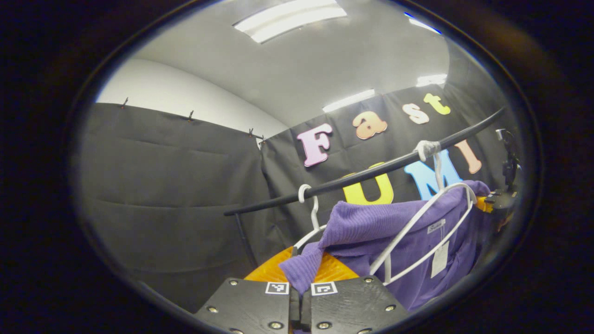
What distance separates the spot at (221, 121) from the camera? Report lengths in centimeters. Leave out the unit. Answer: 133.7
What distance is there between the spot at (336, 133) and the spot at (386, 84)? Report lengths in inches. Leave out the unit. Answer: 96.8
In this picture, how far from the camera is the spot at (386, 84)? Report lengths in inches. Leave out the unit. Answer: 83.2
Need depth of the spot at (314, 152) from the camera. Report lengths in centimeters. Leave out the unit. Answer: 104.1
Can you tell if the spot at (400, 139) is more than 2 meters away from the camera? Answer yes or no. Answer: No.
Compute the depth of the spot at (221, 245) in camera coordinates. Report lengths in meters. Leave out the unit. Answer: 0.620
